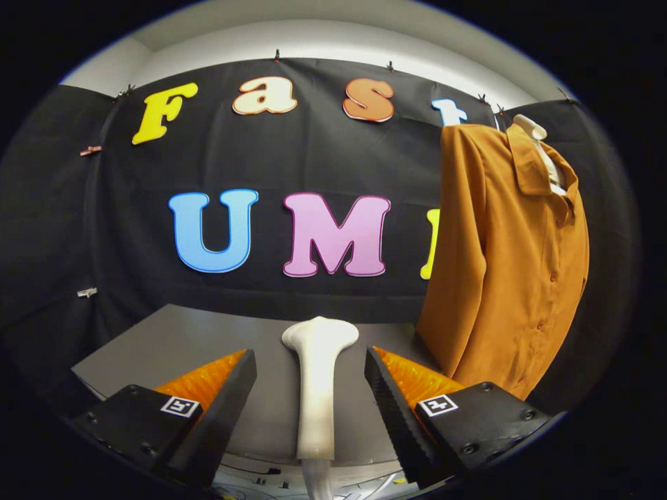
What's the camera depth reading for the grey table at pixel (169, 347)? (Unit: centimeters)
27.2 centimetres
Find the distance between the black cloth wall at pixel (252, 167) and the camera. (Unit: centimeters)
71.5 centimetres
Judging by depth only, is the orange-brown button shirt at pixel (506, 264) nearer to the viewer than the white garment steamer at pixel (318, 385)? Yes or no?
no
